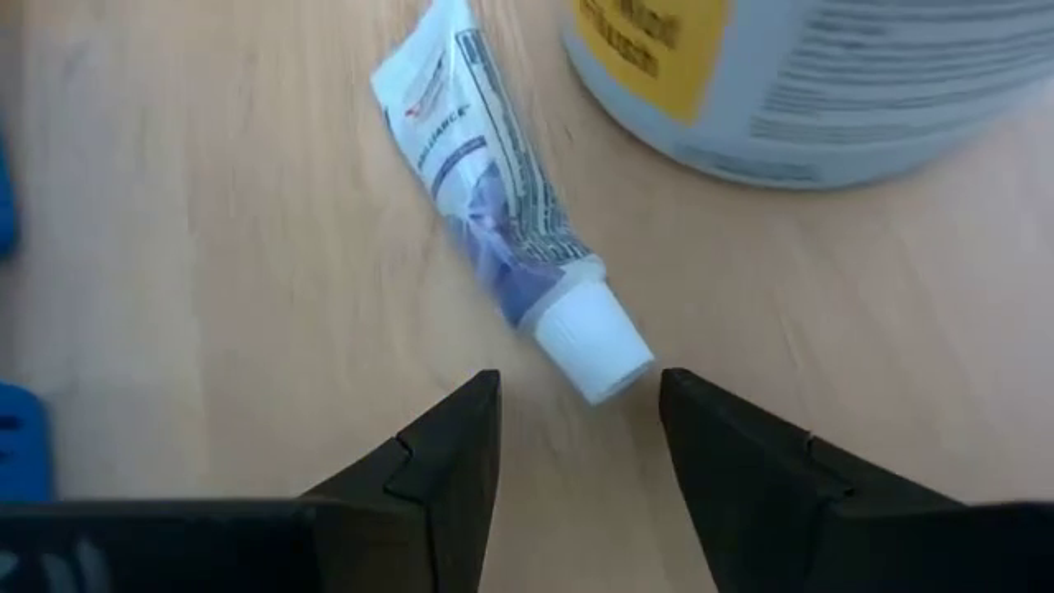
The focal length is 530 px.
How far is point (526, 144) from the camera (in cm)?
12.6
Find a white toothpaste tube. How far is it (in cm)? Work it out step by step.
Location: (455, 129)
Endpoints: (453, 235), (549, 184)
Apparent size = sqrt((549 - 453)^2 + (235 - 184)^2) = 109 px
Actual size: about 2.6 cm
Depth = focal length * actual size / apparent size = 530 * 2.6 / 109 = 12.6 cm
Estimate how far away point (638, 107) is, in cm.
11.1
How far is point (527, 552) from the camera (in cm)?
10.9
